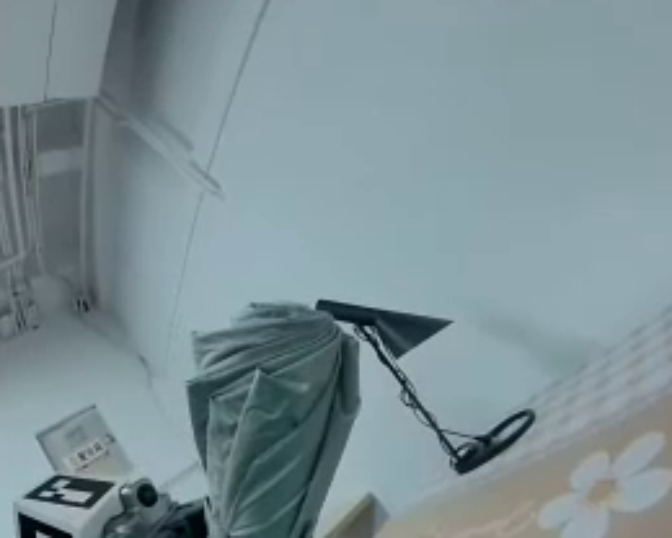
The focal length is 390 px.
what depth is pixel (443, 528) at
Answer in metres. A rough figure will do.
Around 0.56 metres

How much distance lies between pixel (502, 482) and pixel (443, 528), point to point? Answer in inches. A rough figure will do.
Around 5 inches

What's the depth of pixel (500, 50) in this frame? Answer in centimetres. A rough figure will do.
Around 82 centimetres

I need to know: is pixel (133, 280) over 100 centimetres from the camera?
Yes

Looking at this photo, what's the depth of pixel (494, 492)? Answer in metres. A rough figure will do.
Around 0.54 metres

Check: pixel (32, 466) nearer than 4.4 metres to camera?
Yes

